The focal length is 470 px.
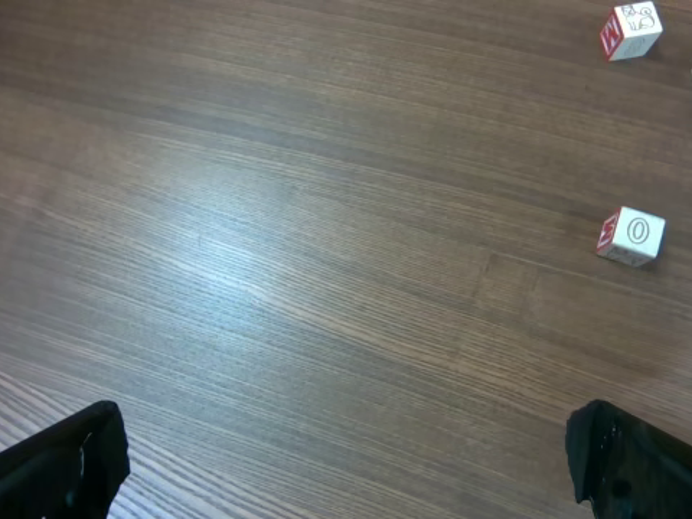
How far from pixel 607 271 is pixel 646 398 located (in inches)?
3.63

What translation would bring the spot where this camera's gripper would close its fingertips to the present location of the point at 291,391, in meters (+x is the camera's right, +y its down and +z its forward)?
(-0.040, 0.063, 0.248)

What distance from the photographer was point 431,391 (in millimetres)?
333

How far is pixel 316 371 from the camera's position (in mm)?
345

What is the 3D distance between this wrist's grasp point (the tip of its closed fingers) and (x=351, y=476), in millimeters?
256

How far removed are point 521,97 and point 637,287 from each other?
0.180 m

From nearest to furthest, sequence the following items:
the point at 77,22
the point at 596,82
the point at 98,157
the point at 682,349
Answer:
the point at 682,349 < the point at 596,82 < the point at 98,157 < the point at 77,22

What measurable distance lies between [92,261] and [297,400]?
0.678 feet

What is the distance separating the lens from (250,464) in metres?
0.332

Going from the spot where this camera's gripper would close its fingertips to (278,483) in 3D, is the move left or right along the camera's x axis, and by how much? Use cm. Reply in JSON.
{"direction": "left", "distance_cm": 4.8}

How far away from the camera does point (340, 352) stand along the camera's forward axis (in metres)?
0.347

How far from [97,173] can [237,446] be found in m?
0.263

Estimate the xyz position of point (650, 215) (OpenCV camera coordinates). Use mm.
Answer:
(213, -31, 321)

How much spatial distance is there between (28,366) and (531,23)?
511 mm

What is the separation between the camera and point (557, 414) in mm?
320

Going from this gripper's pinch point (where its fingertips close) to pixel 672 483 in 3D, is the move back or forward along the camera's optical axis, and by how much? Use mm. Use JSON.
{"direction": "back", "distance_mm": 27}

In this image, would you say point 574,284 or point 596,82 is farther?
point 596,82

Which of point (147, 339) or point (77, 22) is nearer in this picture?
point (147, 339)

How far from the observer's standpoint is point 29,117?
437 millimetres

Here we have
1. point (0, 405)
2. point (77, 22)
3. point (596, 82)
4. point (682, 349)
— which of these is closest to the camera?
point (682, 349)

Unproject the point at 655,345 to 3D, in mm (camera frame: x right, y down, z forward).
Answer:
(220, 61, 326)

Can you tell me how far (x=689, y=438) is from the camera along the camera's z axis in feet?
1.008

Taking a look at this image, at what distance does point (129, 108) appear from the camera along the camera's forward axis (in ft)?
1.406

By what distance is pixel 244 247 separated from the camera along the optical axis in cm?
37.9

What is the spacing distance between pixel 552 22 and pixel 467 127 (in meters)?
0.132

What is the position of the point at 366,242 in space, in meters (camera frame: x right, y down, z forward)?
(0.016, -0.013, 0.369)
